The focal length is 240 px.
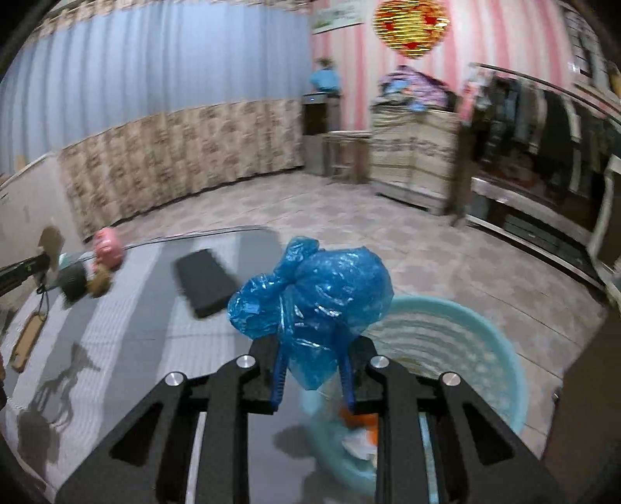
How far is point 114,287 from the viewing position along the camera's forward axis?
0.332 meters

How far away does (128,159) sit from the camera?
162.0 cm

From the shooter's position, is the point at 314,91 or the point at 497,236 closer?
the point at 497,236

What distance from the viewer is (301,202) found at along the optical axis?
199.1 centimetres

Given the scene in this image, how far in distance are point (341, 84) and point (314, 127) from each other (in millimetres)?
652

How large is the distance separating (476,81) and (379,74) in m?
1.208

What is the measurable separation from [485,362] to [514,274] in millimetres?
1329

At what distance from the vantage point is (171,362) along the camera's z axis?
0.225 metres

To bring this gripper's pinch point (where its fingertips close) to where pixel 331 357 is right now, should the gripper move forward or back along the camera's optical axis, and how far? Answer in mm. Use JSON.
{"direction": "back", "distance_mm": 39}

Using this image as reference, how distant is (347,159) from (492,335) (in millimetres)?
2610

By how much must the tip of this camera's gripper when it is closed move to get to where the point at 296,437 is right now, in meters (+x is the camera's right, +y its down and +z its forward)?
(-0.014, 0.124, 0.035)

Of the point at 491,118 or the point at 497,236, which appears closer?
the point at 491,118

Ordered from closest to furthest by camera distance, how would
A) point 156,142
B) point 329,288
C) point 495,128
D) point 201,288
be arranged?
point 329,288, point 201,288, point 495,128, point 156,142

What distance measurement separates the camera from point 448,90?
1458 mm

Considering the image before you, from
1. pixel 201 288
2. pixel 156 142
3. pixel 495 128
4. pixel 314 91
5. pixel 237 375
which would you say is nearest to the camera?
pixel 237 375

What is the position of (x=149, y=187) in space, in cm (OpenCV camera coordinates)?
(-159.9, -65.6, 189.4)

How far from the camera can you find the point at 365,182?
2.496m

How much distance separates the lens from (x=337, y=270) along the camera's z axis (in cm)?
9.6

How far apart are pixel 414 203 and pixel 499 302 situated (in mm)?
1176

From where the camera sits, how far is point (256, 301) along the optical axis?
0.102 meters

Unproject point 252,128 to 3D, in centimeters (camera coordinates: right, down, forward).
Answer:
(-67.5, -144.3, 240.2)

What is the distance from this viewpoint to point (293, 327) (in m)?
0.090

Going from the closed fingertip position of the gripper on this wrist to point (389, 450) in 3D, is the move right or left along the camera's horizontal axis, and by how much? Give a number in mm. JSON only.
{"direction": "right", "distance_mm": 17}

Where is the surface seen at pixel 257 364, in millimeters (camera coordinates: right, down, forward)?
(-18, 37, 73)

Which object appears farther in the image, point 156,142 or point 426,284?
point 156,142

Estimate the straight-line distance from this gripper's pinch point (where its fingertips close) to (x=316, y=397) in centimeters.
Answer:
10.4

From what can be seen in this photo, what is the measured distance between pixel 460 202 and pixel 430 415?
2176 millimetres
